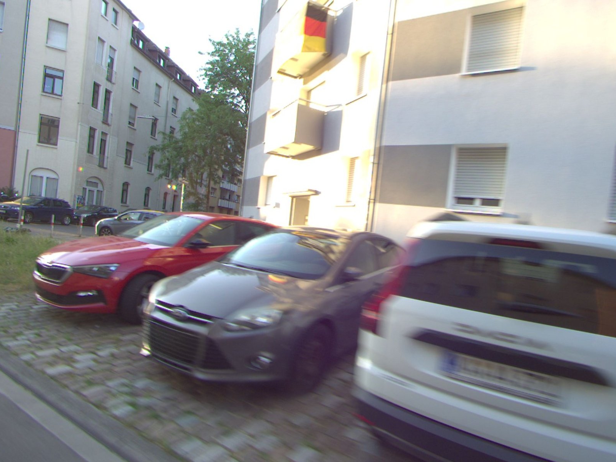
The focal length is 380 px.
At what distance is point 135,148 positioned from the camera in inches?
1483

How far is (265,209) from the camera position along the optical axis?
1614 cm

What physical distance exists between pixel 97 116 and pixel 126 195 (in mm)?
7809

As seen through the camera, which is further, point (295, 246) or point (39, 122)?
point (39, 122)

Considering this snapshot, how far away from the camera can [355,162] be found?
10.6m

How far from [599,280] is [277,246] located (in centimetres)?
334

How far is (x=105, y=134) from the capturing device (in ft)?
109

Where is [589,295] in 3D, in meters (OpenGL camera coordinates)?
(1.31, -0.29, -1.68)

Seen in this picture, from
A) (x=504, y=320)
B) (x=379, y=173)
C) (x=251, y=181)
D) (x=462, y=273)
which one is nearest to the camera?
(x=462, y=273)

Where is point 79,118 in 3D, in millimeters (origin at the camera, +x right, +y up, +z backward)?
(-17237, 8203, -30320)

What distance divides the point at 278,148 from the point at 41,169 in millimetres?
25413

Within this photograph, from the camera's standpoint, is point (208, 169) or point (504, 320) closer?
point (504, 320)

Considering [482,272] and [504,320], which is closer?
[482,272]

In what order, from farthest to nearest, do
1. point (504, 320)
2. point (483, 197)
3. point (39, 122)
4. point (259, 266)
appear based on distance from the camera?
point (39, 122) > point (483, 197) > point (259, 266) > point (504, 320)

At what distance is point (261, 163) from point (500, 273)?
16.1 m

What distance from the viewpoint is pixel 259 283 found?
3.61 m

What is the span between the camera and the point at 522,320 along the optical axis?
317 centimetres

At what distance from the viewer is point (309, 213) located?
45.7ft

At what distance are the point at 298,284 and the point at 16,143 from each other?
33230 millimetres

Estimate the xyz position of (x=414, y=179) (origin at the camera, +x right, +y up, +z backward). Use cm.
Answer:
(237, 109, -835)

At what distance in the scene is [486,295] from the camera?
3.50m

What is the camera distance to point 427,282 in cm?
211

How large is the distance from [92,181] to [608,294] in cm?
3655
